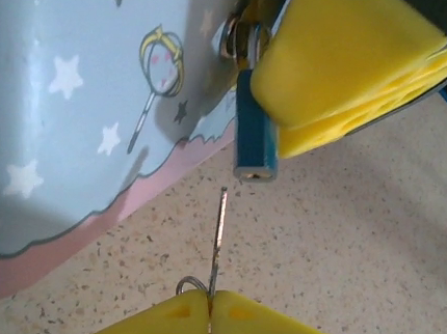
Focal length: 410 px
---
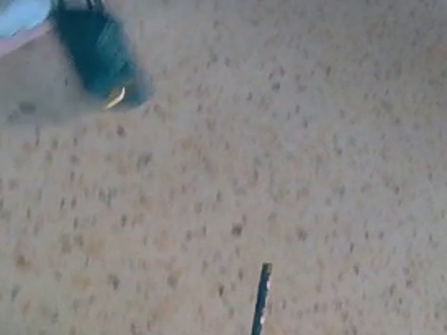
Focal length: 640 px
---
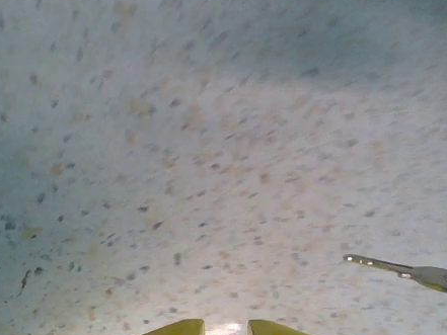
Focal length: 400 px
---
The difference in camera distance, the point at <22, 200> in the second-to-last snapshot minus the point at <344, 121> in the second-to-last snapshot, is -3 inches.
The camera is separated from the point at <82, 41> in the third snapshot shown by 5 inches.
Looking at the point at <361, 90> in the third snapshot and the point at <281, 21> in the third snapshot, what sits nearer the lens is the point at <281, 21> in the third snapshot.
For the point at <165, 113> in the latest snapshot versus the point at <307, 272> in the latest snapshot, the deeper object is the point at <307, 272> in the latest snapshot.
